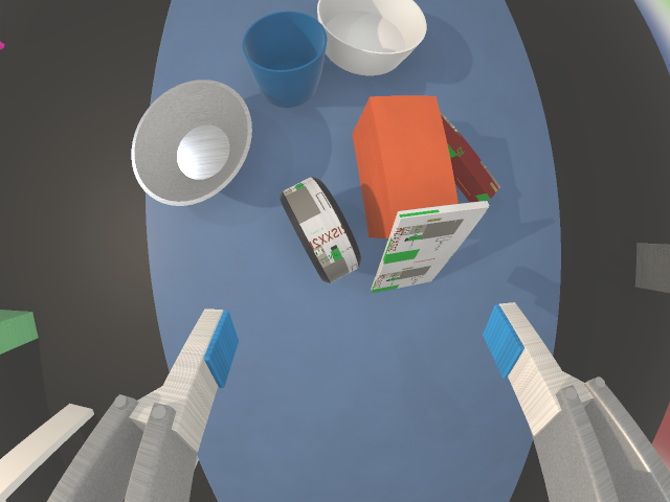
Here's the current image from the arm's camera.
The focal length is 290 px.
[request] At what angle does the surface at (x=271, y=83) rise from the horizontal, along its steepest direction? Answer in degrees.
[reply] around 88°
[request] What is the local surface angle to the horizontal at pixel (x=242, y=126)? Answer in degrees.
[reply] around 59°
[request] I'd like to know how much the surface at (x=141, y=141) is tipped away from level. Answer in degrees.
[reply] around 60°
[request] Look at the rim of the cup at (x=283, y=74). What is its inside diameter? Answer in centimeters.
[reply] around 7 centimeters
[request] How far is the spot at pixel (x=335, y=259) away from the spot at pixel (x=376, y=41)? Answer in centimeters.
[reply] around 26 centimeters
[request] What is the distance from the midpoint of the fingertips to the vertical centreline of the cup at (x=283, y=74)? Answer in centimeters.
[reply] around 20 centimeters
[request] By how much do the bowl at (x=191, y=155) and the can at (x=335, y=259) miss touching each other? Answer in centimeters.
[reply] around 4 centimeters
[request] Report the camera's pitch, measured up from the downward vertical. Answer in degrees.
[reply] around 6°
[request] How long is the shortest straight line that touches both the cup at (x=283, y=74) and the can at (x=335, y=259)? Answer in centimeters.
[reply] around 8 centimeters
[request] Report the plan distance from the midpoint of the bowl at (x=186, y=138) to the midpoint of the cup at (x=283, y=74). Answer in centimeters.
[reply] around 12 centimeters
